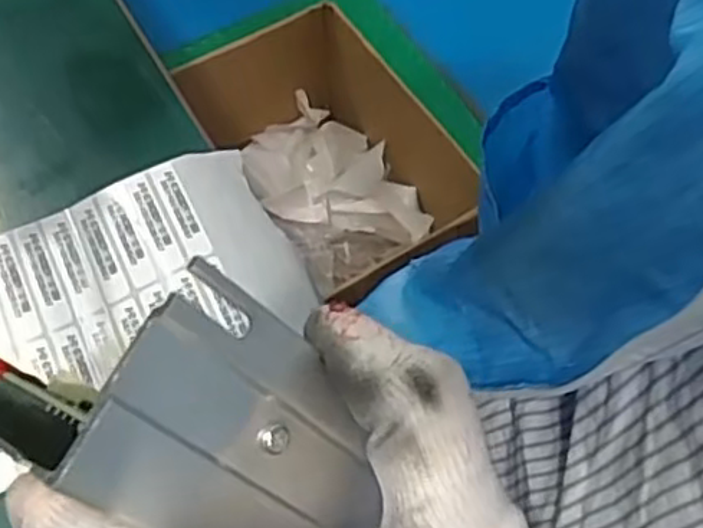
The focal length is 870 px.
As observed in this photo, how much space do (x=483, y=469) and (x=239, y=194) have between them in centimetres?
21.3

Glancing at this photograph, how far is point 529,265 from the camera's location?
14.15 inches

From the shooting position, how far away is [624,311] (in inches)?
12.14

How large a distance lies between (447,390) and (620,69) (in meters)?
0.205

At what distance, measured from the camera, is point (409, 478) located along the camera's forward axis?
0.180 m

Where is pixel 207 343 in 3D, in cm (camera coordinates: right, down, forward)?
(-2.9, 1.6, 17.6)

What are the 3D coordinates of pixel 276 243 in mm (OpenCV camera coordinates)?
(-30, -9, 354)

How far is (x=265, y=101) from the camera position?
1.193m

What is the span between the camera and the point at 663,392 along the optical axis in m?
0.312

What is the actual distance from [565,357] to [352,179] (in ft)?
2.447

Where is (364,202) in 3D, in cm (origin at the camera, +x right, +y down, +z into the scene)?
(1.7, -7.6, 105.1)

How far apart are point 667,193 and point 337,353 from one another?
13.2 centimetres

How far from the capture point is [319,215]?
1045 millimetres

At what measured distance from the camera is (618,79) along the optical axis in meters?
0.344

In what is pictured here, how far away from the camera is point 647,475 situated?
0.325 meters

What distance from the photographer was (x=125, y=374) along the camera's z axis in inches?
6.53
